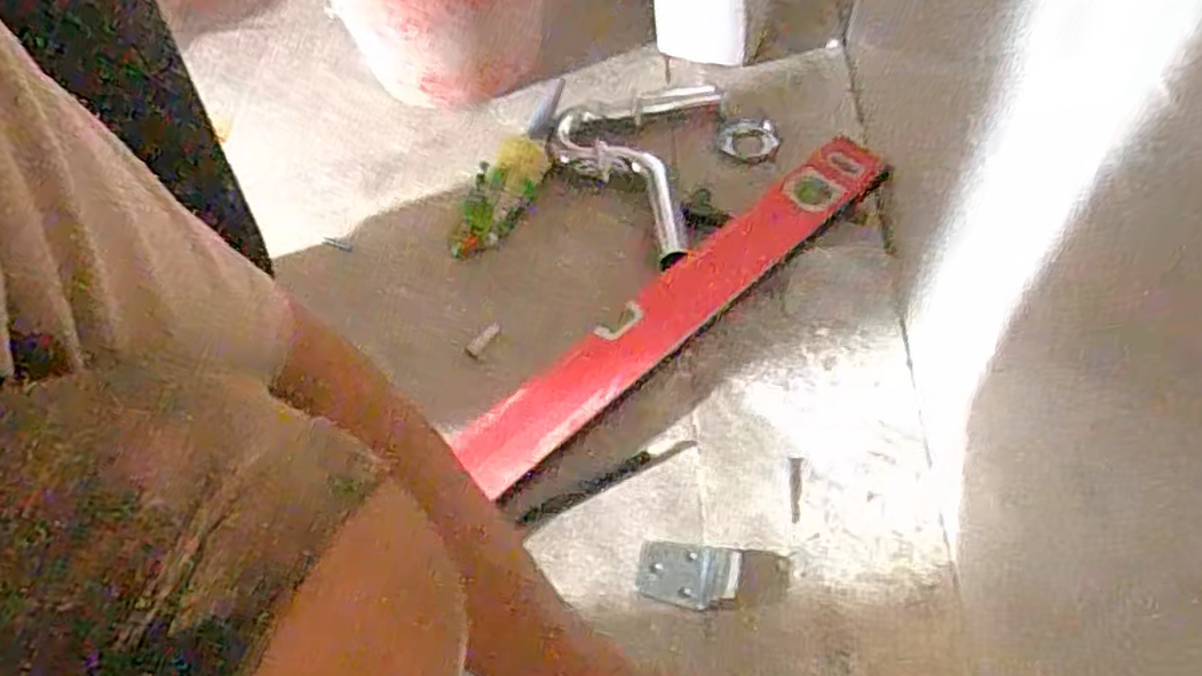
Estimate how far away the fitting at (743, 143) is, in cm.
85.3
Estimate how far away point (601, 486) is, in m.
0.620
